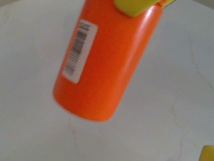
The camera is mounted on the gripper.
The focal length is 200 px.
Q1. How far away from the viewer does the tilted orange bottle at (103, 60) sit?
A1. It's about 12.7 cm away.

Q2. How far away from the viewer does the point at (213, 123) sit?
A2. It's about 33.3 cm away.

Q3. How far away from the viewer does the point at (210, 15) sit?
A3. It's about 57.7 cm away.

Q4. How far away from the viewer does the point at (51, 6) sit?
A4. It's about 49.6 cm away.

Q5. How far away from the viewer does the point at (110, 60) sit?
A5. It's about 12.7 cm away.

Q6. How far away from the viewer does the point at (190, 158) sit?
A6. It's about 28.7 cm away.

